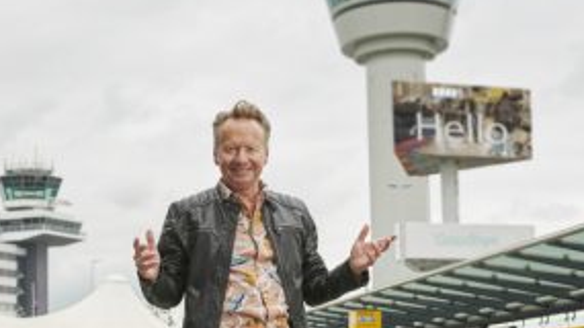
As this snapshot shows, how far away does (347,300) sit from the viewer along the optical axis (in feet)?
92.6

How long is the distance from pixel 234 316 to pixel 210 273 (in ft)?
0.53

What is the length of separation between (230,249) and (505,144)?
239 feet

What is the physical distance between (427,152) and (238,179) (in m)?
70.3

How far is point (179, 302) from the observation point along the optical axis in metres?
4.23

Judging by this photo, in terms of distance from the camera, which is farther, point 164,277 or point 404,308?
point 404,308

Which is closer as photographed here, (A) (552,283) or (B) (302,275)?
(B) (302,275)

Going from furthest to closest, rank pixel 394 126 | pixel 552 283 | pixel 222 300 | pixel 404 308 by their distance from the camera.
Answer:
pixel 394 126 → pixel 404 308 → pixel 552 283 → pixel 222 300

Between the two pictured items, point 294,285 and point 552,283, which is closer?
point 294,285

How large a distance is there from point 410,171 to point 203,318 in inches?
2905

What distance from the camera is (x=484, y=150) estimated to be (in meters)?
75.1

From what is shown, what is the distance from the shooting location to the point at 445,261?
76375 millimetres

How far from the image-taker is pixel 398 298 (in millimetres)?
26558

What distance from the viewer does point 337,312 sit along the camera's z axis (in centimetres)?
3070

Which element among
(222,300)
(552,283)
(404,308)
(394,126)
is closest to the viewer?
(222,300)

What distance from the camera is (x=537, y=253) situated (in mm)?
18497

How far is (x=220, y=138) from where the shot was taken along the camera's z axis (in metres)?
4.27

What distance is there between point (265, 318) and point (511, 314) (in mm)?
22555

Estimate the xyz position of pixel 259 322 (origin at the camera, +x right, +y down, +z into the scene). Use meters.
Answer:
(-0.11, 0.51, 4.10)

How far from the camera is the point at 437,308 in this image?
88.3 ft

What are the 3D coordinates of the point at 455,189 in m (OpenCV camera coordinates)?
(10.09, 1.59, 78.66)

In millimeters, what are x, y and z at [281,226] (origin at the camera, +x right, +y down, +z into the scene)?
(-35, 211, 4285)

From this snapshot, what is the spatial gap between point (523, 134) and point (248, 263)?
73.3m
